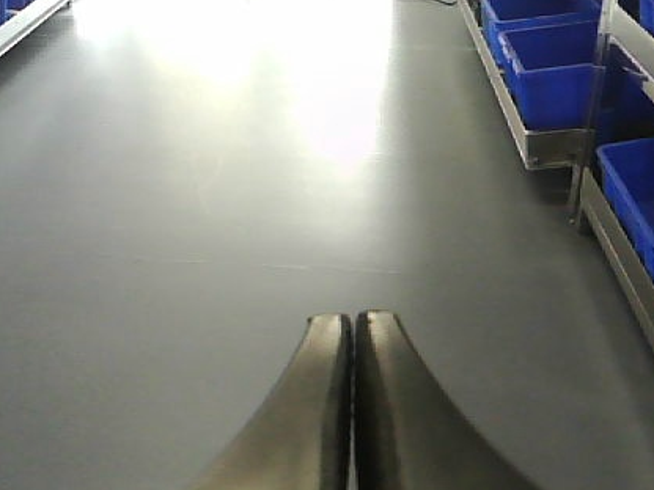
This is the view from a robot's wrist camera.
How far back from the lens is the spot at column 352, row 138?
A: 1.14m
B: 2.49m

B

Estimate the camera's range to the spot at column 411, row 36.
A: 3.41m
B: 5.16m

A

What's the camera's distance to the spot at column 219, row 267?
A: 3.68m
B: 1.84m
C: 7.36m

B

Find the distance between the spot at column 85, row 46 and the spot at column 596, row 156.
A: 7.38m
B: 2.33m
C: 4.15m

B

